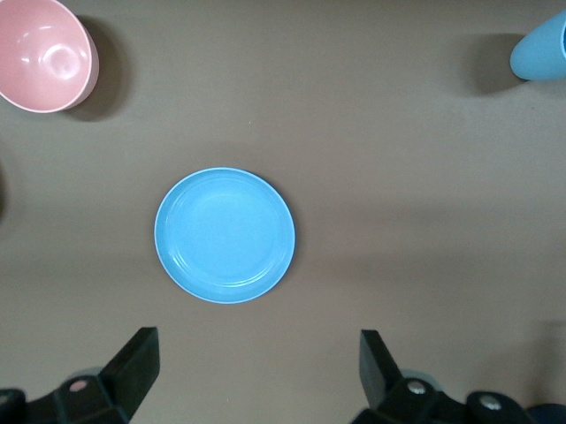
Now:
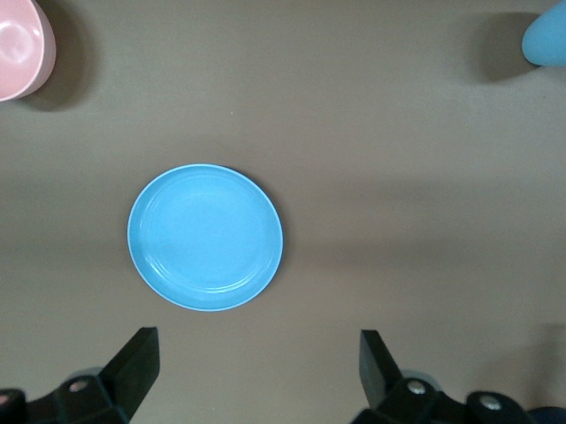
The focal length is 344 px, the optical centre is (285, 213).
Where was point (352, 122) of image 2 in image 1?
[358, 130]
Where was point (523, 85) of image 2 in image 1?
[513, 97]
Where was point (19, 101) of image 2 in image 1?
[63, 112]
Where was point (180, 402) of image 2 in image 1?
[197, 393]
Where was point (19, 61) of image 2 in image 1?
[66, 78]
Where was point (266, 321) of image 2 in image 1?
[279, 314]
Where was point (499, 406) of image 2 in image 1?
on the gripper
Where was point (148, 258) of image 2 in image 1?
[172, 254]
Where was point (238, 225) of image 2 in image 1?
[254, 224]
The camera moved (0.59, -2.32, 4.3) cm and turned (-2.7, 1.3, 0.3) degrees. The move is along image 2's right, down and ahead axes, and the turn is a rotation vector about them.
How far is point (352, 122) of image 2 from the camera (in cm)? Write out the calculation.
Same point in image 1: (358, 130)
Lens distortion: small
Corrected for the turn = (358, 130) rotated by (2.7, -1.3, -0.3) degrees = (350, 113)
Parallax in y = 113 - 122 = -9 px, too small to triangulate
Estimated depth: about 42.7 cm
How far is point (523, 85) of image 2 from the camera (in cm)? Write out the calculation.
Same point in image 1: (513, 97)
Lens distortion: small
Corrected for the turn = (513, 97) rotated by (2.7, -1.3, -0.3) degrees = (505, 79)
Parallax in x = 505 - 523 = -18 px
Pixels from centre = 505 - 285 = 220 px
Depth = (focal length * move right - pixels from centre * move ahead) / parallax = (344 * 0.59 - 220 * 4.3) / (-18) = (202.96 - 946) / (-18) = -743.04 / (-18) = 41.3 cm
